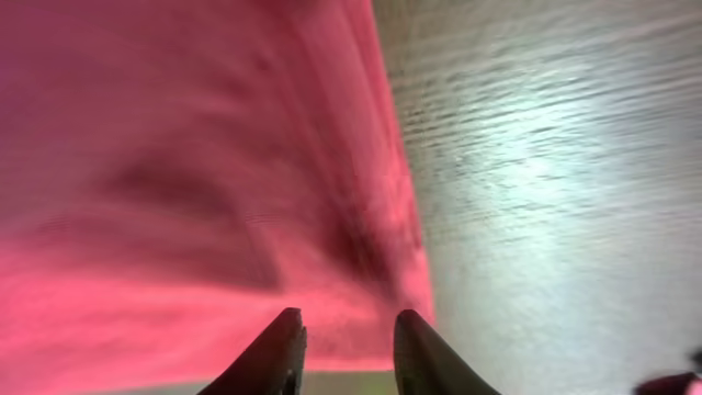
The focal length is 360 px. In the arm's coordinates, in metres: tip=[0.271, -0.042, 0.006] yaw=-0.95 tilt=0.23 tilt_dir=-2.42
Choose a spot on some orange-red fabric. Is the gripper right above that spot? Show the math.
Orange-red fabric: at (208, 201)
Going straight down, the gripper lands at: (346, 297)
Offset right in the image ~ -0.032 m
Offset up in the image ~ 0.034 m
Image right, in the arm's axes = (cos(yaw), sin(yaw)) = (cos(-0.95), sin(-0.95)) = (0.582, -0.813)
Image up, in the arm's axes = (-sin(yaw), cos(yaw)) = (0.813, 0.582)
Move = offset right * image right + offset up * image up = -0.032 * (0.582, -0.813) + 0.034 * (0.813, 0.582) = (0.009, 0.046) m
Goal = tip + move = (0.271, -0.042) + (0.009, 0.046) = (0.280, 0.004) m
Distance to move = sqrt(0.009**2 + 0.046**2) = 0.047 m
Lined up (within 0.02 m)? 0.047 >= 0.02, so no
